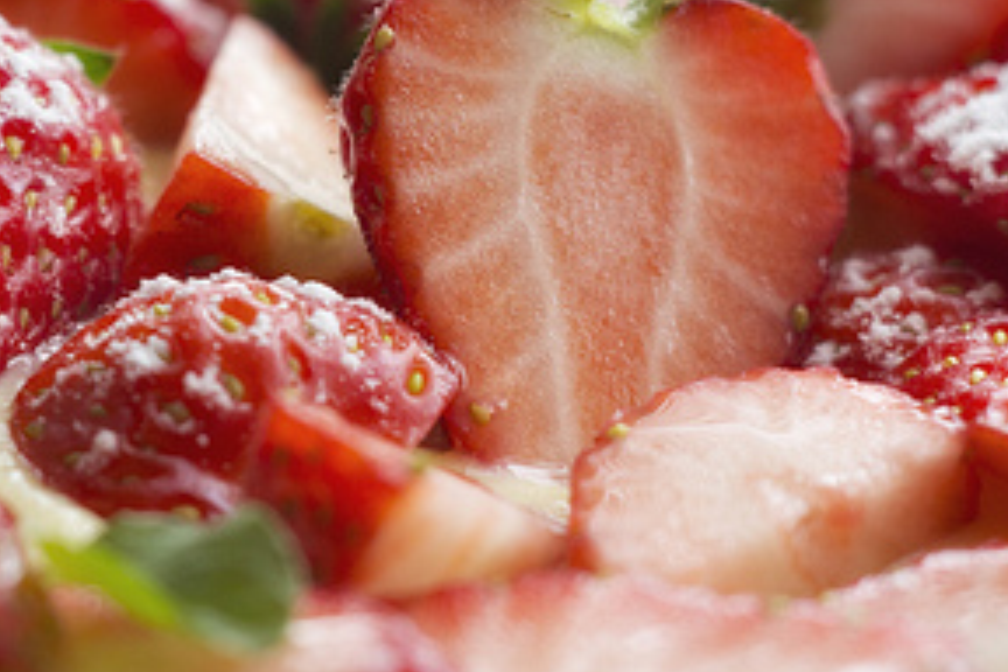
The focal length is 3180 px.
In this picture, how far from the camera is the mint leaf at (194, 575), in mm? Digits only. 183
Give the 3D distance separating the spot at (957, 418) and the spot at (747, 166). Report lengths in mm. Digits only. 23
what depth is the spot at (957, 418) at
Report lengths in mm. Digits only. 210
